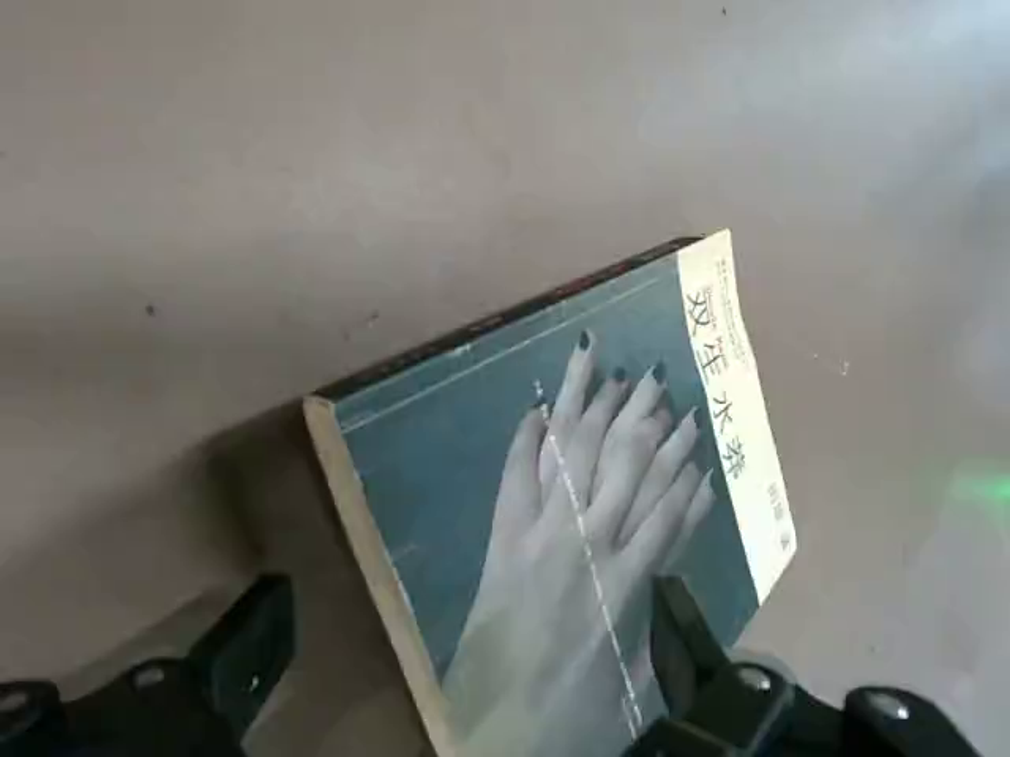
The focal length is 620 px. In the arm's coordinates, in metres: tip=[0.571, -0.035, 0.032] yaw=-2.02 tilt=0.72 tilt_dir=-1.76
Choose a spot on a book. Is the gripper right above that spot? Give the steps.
Book: pixel (573, 448)
Going straight down, the gripper lands at: (471, 584)
Offset right in the picture ≈ 0.044 m
Offset up in the picture ≈ 0.032 m
Picture right, in the arm's axes = (cos(yaw), sin(yaw)) = (cos(-2.02), sin(-2.02)) = (-0.434, -0.901)
Picture up, in the arm's axes = (-sin(yaw), cos(yaw)) = (0.901, -0.434)
Move = offset right * picture right + offset up * picture up = 0.044 * (-0.434, -0.901) + 0.032 * (0.901, -0.434) = (0.010, -0.054) m
Target = tip + move = (0.571, -0.035) + (0.010, -0.054) = (0.581, -0.089) m
Length of the move = sqrt(0.010^2 + (-0.054)^2) = 0.055 m
Lined up (within 0.02 m)? 0.055 >= 0.02, so no
